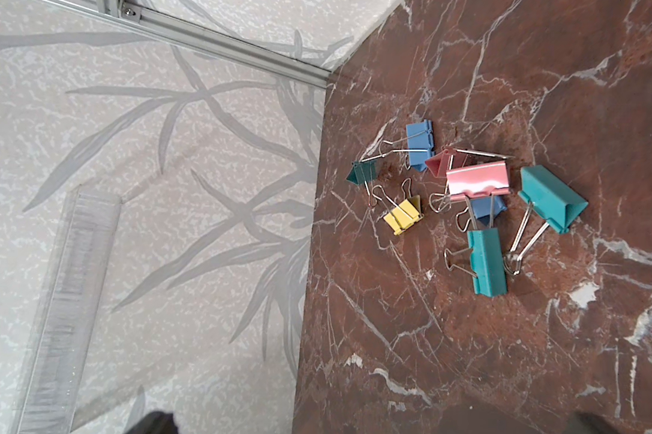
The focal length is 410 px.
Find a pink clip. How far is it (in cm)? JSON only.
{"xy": [479, 181], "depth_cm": 34.5}
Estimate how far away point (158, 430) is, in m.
0.09
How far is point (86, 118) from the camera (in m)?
0.68
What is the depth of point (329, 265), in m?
0.67
